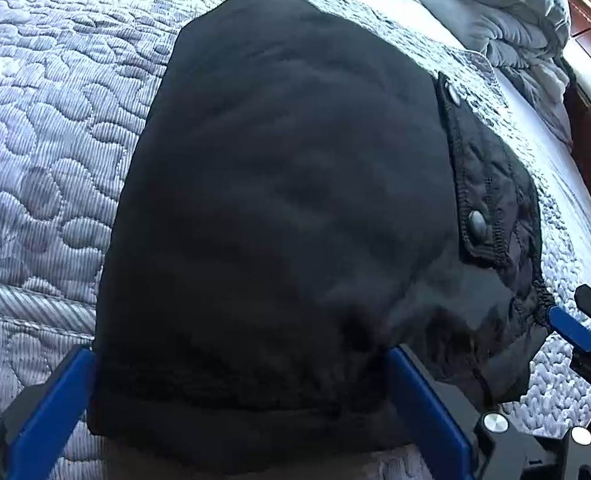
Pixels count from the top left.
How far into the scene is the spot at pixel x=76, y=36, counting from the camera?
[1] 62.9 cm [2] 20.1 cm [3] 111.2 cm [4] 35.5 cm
2
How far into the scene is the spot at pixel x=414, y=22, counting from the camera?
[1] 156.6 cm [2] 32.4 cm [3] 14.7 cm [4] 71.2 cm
4
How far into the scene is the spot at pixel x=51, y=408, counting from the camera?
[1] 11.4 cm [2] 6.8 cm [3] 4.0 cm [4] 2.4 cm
2
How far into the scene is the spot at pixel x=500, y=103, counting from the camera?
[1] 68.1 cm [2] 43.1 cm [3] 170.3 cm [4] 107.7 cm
1
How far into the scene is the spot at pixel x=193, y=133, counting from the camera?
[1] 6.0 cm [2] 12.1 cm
2
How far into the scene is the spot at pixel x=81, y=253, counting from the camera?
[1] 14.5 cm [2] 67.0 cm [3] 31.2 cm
1
